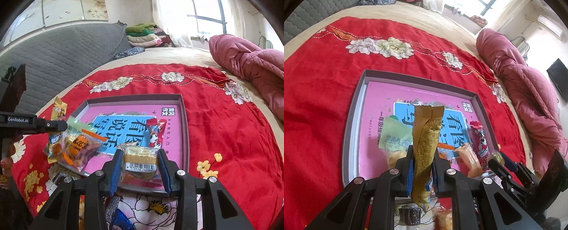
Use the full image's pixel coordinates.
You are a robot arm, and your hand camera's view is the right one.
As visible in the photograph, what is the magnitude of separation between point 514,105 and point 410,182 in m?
0.72

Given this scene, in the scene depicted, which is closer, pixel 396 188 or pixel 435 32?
pixel 396 188

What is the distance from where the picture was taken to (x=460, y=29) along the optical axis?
1.01 metres

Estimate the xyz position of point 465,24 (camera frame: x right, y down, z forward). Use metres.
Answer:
(0.911, -2.110, 2.036)

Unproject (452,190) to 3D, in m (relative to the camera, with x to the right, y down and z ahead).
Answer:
(0.018, 0.050, 0.066)

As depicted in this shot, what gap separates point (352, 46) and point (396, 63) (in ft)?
0.49

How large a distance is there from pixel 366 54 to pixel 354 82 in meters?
0.11

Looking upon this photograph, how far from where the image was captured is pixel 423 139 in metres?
0.09

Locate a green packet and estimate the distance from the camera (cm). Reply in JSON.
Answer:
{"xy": [396, 134], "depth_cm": 16.3}

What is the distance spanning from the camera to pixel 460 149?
0.690 ft

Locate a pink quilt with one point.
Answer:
(527, 87)

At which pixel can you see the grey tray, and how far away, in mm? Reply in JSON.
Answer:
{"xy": [354, 121], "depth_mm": 160}

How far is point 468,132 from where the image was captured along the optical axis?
26.5 cm

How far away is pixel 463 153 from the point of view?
0.20 m

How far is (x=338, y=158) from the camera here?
12.9cm

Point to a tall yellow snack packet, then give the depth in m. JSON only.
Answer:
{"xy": [425, 140], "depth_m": 0.087}

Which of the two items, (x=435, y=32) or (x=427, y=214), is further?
(x=435, y=32)

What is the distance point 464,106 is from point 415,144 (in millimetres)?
252

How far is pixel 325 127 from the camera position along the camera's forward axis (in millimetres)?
136

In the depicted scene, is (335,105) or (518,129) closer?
(335,105)

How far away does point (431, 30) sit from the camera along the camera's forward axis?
1.868 feet
